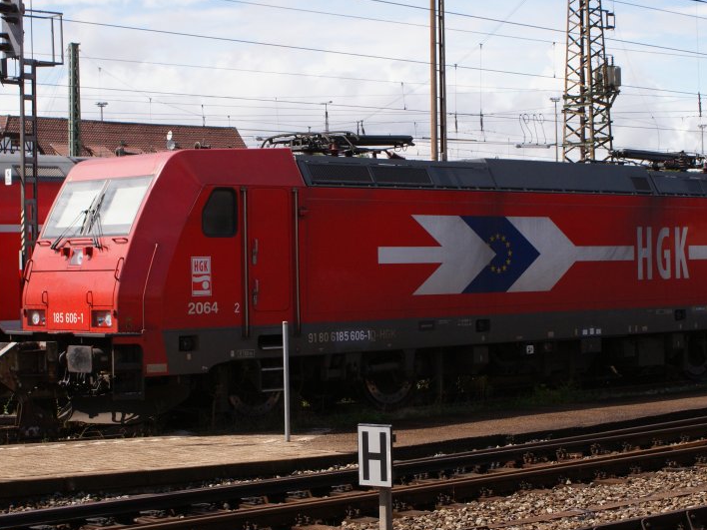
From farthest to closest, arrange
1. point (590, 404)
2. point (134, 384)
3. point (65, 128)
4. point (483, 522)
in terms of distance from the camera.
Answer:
point (65, 128), point (590, 404), point (134, 384), point (483, 522)

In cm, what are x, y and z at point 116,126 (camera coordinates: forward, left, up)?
(7679, 1557, 912)

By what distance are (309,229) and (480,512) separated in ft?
21.5

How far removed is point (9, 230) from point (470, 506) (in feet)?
40.5

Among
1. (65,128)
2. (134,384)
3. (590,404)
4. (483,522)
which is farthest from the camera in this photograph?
(65,128)

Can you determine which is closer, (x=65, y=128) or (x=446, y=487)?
(x=446, y=487)

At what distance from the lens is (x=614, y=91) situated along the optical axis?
3369cm

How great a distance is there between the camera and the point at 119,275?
14340 millimetres

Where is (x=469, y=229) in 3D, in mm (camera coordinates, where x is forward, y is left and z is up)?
(17598, -1780, 550)

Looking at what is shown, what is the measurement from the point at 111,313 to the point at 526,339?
699cm

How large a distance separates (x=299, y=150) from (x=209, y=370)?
141 inches

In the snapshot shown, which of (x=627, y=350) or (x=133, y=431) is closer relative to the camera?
(x=133, y=431)

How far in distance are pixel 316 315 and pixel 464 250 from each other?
113 inches

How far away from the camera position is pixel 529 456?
12753 millimetres

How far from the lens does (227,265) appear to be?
15.2m

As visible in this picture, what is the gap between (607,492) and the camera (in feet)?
36.3

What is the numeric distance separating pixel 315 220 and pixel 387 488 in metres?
7.40

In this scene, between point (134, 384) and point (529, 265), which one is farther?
point (529, 265)

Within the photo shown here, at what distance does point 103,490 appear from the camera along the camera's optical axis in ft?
36.5

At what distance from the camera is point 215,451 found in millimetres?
13093

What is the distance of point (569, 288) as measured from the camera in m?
18.9

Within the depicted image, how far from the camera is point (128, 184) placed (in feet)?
49.6

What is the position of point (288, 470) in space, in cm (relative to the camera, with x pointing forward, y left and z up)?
(1221, 69, -217)
